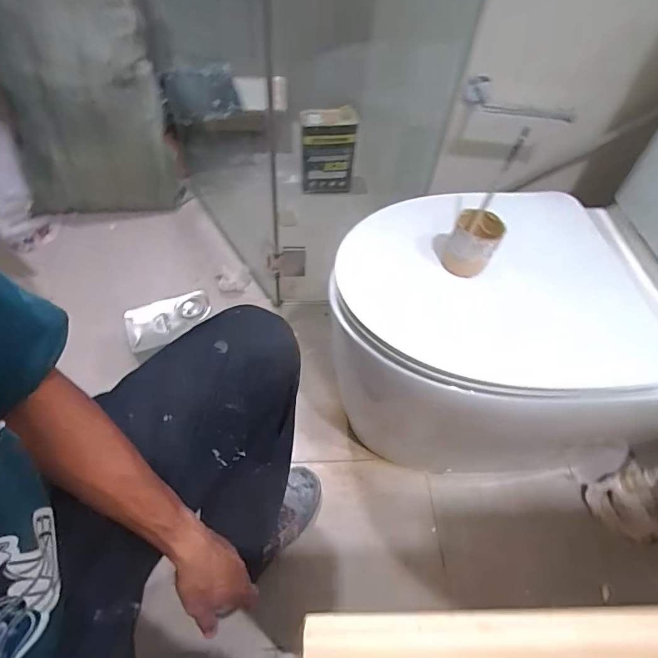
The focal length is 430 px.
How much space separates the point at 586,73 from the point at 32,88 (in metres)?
1.381

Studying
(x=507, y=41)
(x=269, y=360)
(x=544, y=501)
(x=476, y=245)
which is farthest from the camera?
(x=544, y=501)

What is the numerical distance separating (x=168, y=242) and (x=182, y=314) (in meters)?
0.505

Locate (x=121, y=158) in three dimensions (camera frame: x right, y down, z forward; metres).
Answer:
(-0.629, -0.517, 1.287)

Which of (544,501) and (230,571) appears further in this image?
(544,501)

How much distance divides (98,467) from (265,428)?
0.189 m

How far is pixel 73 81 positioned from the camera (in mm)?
1137

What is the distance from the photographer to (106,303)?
1224 mm

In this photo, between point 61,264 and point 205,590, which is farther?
point 61,264

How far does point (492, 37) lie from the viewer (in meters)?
0.695

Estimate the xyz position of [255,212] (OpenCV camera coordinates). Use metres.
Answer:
(-0.265, -0.418, 1.538)

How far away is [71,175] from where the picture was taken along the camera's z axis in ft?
4.360

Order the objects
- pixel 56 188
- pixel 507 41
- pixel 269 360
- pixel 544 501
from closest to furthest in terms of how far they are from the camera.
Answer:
pixel 269 360, pixel 507 41, pixel 544 501, pixel 56 188

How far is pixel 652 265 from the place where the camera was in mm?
738

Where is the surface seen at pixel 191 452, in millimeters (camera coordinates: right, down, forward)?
(-157, 140, 497)

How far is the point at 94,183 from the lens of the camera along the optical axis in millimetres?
1342

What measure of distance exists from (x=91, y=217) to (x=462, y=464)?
4.250 ft

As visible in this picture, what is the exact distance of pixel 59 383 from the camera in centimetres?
39.7

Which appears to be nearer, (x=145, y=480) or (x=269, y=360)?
(x=145, y=480)

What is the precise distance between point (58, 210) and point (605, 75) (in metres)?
1.499

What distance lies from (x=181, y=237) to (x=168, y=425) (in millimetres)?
901

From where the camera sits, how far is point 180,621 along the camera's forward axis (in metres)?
0.724

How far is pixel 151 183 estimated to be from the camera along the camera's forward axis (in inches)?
54.28
